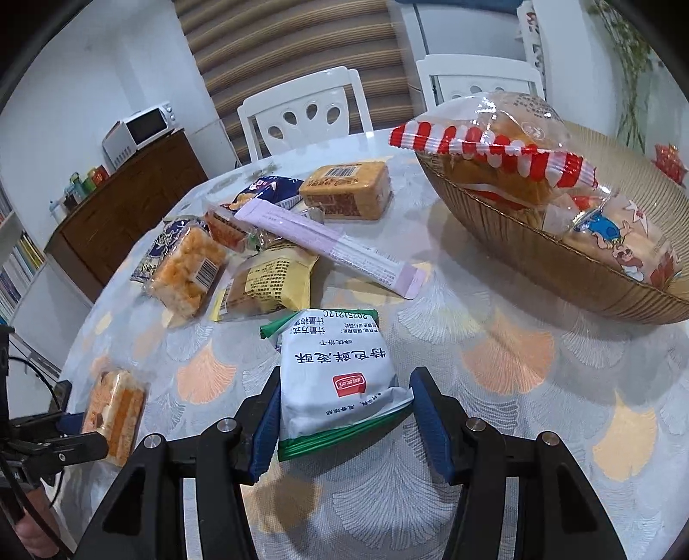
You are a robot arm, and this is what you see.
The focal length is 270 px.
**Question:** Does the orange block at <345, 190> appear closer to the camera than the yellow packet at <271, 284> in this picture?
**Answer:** Nope

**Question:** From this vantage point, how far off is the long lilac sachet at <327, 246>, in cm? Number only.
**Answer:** 16.2

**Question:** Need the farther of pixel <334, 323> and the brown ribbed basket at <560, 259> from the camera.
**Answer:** pixel <334, 323>

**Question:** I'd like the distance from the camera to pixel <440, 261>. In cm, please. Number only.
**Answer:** 16.6

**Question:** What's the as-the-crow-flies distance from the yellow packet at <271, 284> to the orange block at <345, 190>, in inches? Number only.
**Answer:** 4.1

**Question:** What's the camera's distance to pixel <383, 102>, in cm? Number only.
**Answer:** 125.7

